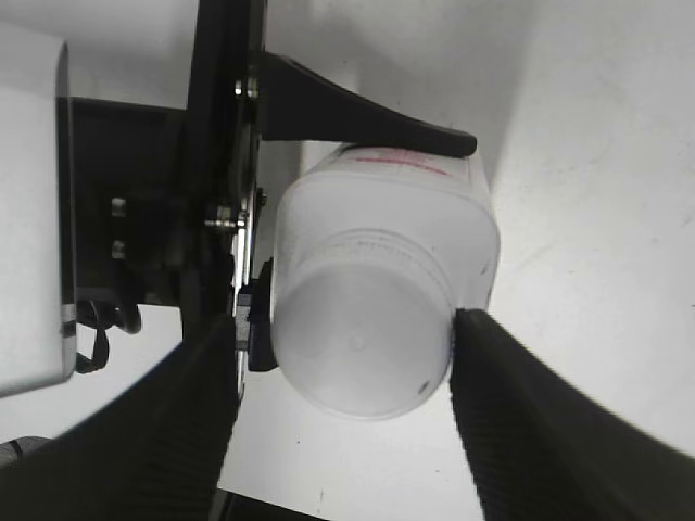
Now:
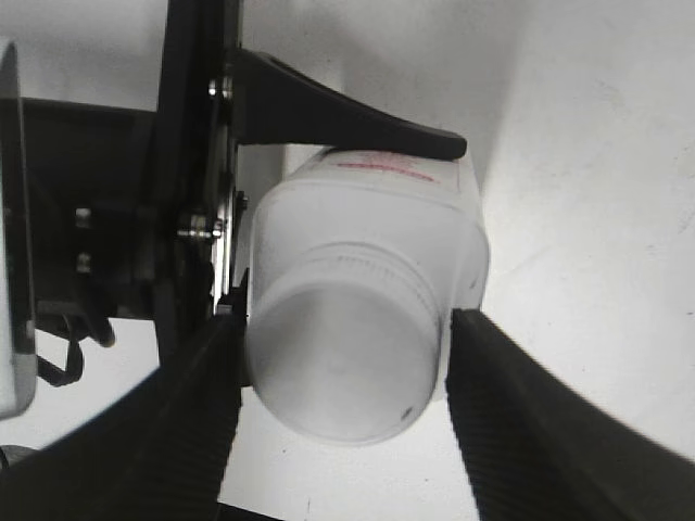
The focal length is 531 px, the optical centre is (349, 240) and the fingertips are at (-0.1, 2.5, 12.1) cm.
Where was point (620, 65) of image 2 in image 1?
[624, 65]
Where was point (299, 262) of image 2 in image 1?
[322, 247]
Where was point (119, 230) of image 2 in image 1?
[152, 219]
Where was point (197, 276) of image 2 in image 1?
[219, 266]
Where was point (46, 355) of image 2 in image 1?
[79, 339]
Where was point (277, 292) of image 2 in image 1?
[301, 275]
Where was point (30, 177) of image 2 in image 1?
[75, 168]
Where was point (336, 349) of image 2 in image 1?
[358, 326]
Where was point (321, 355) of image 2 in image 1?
[343, 332]
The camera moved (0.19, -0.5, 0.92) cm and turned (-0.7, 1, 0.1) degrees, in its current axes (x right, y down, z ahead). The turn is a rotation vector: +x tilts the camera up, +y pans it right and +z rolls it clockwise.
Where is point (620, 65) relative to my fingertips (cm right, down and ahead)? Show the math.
In image 1: (624, 65)
Lens distortion: small
Without the rotation = (624, 65) rotated by (0.7, -1, -0.1) degrees = (613, 59)
Parallax in x = 613 - 620 = -7 px, too small to triangulate
Depth ~ 18.3 cm
Right of the camera = (x - centre x) * depth / focal length = (620 - 349) * 18.3 / 531 = 9.3 cm
Down from the camera = (y - centre y) * depth / focal length = (65 - 240) * 18.3 / 531 = -6.0 cm
Offset = (right, down, depth) - fingertips = (9.3, -6.0, 18.3) - (-0.1, 2.5, 12.1) = (9.4, -8.5, 6.2) cm
Would closing now pinch that exact spot? no
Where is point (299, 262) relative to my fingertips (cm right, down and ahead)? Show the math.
In image 1: (322, 247)
Lens distortion: small
Without the rotation = (322, 247) rotated by (0.7, -1, -0.1) degrees = (313, 241)
Parallax in y = 241 - 262 = -21 px
Pixels from centre = 241 - 240 = 1 px
Depth = (focal length * move down - pixels from centre * move ahead) / parallax = (531 * (-0.5) - 1 * 0.92) / (-21) = (-265.5 - 0.92) / (-21) = -266.42 / (-21) = 12.7 cm
Right of the camera = (x - centre x) * depth / focal length = (299 - 349) * 12.7 / 531 = -1.2 cm
Down from the camera = (y - centre y) * depth / focal length = (262 - 240) * 12.7 / 531 = 0.5 cm
Offset = (right, down, depth) - fingertips = (-1.2, 0.5, 12.7) - (-0.1, 2.5, 12.1) = (-1.1, -2.0, 0.6) cm
Would closing now pinch that exact spot? maybe
